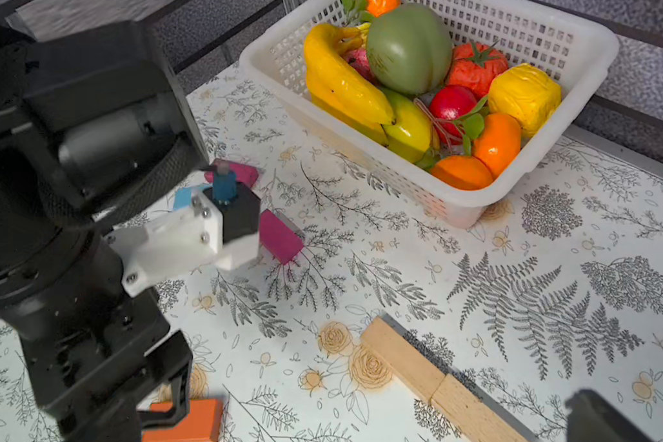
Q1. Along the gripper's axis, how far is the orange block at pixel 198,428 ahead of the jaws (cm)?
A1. 16.8

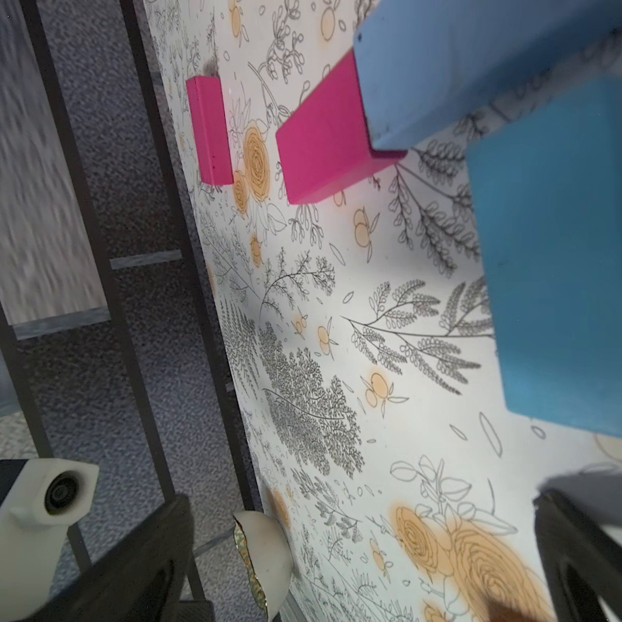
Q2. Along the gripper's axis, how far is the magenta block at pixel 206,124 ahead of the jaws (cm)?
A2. 19.5

